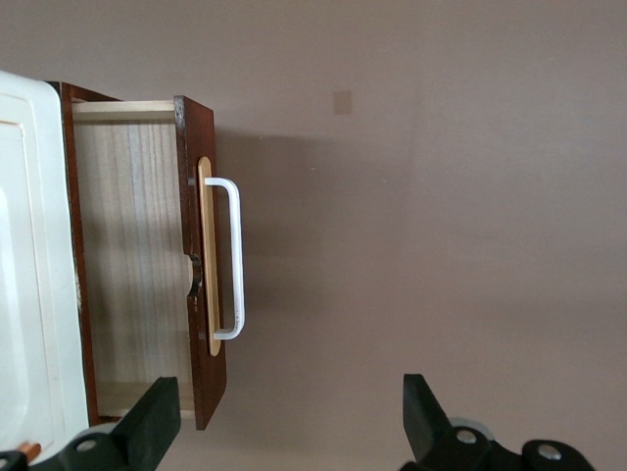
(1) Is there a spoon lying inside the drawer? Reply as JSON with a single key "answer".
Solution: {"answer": "no"}
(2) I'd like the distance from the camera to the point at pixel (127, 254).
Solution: Its depth is about 40.1cm.
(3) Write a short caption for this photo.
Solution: Robot gripper near a small wooden drawer
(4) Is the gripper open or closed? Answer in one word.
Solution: Open
